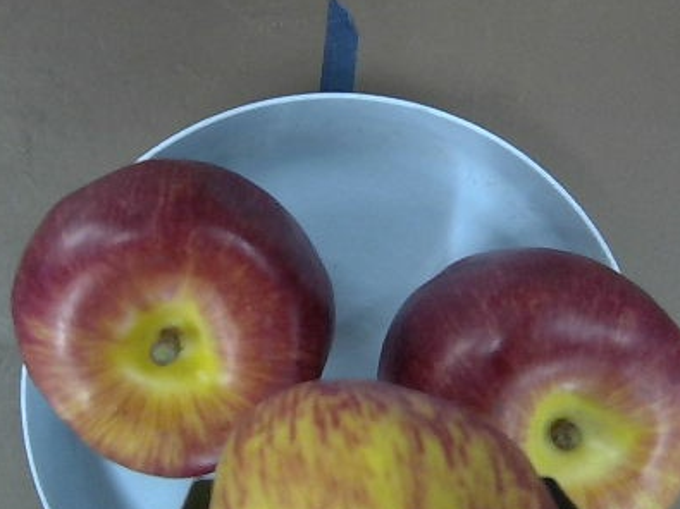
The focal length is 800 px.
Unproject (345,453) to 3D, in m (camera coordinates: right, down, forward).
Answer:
(0.001, 0.030, 0.122)

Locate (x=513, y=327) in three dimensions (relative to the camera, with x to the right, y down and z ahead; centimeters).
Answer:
(4.0, 1.7, 18.4)

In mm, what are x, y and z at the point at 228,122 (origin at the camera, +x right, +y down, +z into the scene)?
(-31, -36, 219)

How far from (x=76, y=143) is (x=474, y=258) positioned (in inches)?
4.88

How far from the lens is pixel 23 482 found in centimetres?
25.8

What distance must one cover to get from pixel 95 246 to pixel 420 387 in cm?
8.2

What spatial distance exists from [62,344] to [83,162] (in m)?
0.081

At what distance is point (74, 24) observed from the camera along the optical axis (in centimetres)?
23.4

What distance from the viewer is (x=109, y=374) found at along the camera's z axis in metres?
0.178

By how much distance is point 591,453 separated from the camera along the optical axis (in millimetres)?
187

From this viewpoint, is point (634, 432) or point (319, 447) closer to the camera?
point (319, 447)

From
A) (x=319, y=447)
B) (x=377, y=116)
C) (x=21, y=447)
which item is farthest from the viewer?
(x=21, y=447)

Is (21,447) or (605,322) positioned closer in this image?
(605,322)

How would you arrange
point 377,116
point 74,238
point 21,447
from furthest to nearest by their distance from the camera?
point 21,447 > point 377,116 > point 74,238

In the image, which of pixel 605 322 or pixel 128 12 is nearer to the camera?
pixel 605 322

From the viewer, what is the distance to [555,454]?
18.7 cm

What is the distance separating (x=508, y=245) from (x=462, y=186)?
0.074 feet

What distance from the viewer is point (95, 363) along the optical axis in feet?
0.582

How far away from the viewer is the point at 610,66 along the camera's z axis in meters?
0.241

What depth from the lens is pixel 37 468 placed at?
0.768 feet

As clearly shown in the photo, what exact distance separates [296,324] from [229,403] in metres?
0.023

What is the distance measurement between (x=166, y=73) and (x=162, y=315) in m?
0.091

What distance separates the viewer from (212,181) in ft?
0.621
